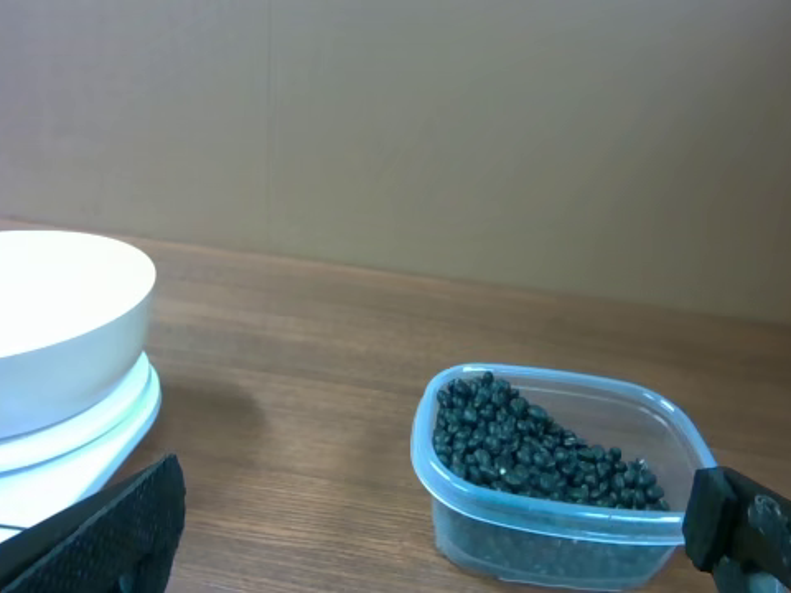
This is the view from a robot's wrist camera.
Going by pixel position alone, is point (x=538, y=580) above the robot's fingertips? nope
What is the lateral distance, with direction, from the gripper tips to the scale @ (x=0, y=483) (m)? left: 0.230 metres
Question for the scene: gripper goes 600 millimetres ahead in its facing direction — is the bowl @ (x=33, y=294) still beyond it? nope
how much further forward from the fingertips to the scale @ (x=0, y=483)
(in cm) about 13.5 centimetres
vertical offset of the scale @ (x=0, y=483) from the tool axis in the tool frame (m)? down: 0.130 metres
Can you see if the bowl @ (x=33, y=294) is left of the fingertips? yep
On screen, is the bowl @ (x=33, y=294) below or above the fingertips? above
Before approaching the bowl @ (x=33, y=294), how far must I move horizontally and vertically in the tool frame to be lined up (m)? left: 0.285 metres; down: 0.079 metres
